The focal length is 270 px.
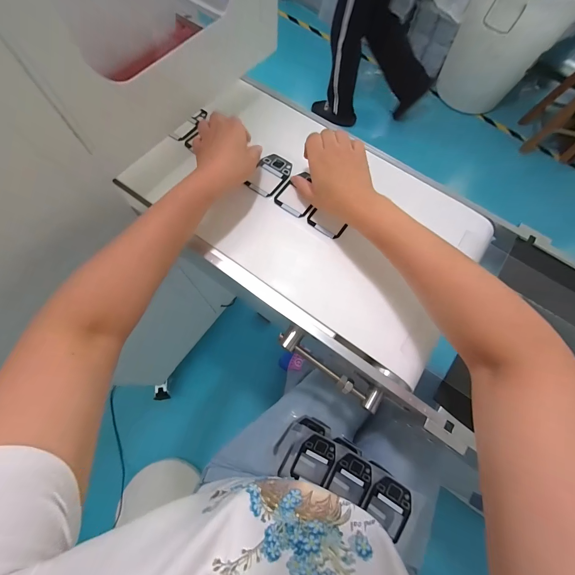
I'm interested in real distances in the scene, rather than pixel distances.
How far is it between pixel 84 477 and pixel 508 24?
202.9 centimetres

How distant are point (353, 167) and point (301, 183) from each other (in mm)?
84

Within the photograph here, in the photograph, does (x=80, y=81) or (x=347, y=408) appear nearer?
(x=80, y=81)

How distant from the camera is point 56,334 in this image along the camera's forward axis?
0.790ft

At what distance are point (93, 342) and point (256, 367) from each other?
915 mm

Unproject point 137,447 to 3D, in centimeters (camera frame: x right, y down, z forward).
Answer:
(-55.1, 58.6, 100.2)

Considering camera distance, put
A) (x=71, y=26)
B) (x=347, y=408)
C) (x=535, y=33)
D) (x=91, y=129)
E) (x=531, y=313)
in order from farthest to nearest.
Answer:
1. (x=535, y=33)
2. (x=347, y=408)
3. (x=91, y=129)
4. (x=71, y=26)
5. (x=531, y=313)

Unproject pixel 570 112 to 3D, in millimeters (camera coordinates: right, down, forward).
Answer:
(1475, -911, 1428)

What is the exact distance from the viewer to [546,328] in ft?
0.774

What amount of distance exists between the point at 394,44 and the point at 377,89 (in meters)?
0.203

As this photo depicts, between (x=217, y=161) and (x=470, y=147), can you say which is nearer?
(x=217, y=161)

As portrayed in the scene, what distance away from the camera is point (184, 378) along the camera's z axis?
108.9 cm

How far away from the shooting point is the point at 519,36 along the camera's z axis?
1.258m

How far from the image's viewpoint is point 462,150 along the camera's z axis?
1810mm

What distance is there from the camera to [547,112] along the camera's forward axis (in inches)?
60.56

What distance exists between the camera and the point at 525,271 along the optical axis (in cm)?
39.8

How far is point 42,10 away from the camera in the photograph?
0.272m

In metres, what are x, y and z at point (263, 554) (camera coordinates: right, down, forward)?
(-0.018, 0.200, 0.205)

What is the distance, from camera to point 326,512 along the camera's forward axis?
24.2 centimetres

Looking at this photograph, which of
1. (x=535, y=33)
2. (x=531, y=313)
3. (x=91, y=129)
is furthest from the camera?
(x=535, y=33)

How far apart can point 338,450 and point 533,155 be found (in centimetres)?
225.2

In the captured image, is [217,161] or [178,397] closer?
[217,161]

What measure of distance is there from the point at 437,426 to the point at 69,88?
586 millimetres
